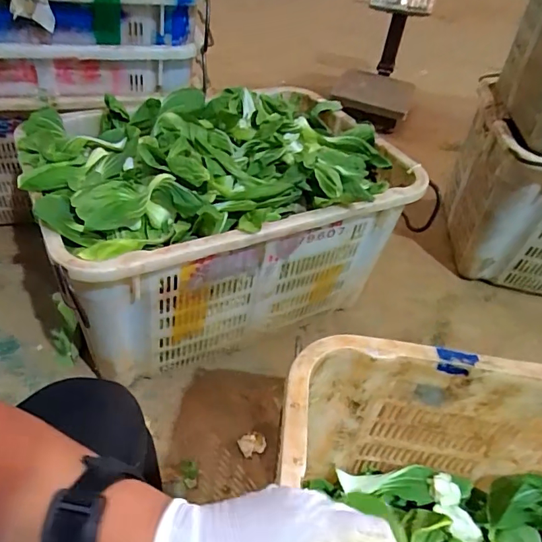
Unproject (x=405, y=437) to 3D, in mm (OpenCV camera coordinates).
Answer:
(185, 234, 673)

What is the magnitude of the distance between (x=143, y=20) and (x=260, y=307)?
24.18 inches

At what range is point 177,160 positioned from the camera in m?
0.754

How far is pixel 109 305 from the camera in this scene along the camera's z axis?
673mm

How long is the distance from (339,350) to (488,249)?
0.758 meters

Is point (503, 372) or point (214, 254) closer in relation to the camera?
point (503, 372)

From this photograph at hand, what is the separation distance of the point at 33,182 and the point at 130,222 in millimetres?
167

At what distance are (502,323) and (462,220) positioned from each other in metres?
0.266

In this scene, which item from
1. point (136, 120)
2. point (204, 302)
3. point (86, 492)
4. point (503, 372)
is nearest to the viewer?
point (86, 492)

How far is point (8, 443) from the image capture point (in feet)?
0.925

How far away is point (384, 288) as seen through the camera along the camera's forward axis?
3.805ft

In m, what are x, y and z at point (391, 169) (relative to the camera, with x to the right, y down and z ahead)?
(0.228, -0.197, 0.922)

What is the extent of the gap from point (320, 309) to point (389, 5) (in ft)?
5.019

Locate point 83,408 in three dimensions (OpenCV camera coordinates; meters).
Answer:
(-0.170, 0.125, 0.394)

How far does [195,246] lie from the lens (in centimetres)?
64.5

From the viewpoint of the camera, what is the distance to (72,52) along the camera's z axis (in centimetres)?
85.9

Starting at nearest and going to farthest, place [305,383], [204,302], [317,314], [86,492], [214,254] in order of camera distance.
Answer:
[86,492]
[305,383]
[214,254]
[204,302]
[317,314]

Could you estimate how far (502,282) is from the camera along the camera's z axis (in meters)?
1.200

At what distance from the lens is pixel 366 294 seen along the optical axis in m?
1.136

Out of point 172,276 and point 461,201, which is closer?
point 172,276

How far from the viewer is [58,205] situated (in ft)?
2.147

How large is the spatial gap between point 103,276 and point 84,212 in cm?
13.0

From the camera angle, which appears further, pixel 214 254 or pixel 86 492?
pixel 214 254
